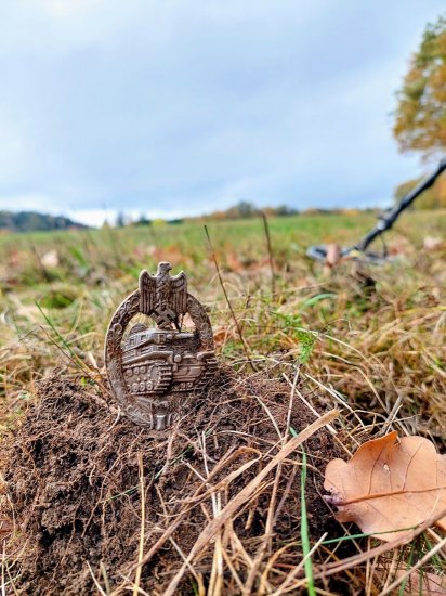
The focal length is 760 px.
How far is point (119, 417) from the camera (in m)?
0.269
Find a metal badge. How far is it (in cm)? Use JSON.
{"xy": [159, 349], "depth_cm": 27.6}
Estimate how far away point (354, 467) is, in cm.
24.2
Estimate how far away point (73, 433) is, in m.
0.263
